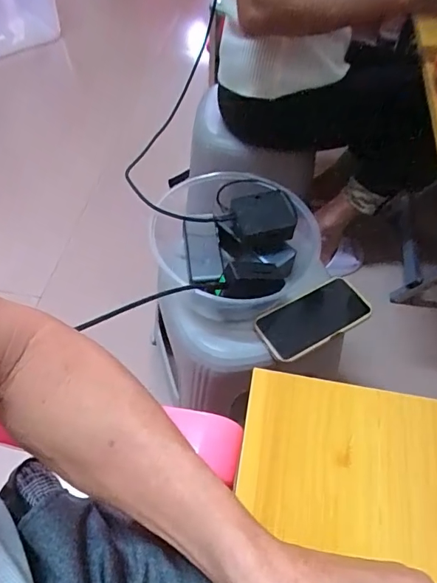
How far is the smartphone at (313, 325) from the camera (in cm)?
63.6
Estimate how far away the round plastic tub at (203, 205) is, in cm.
65.8
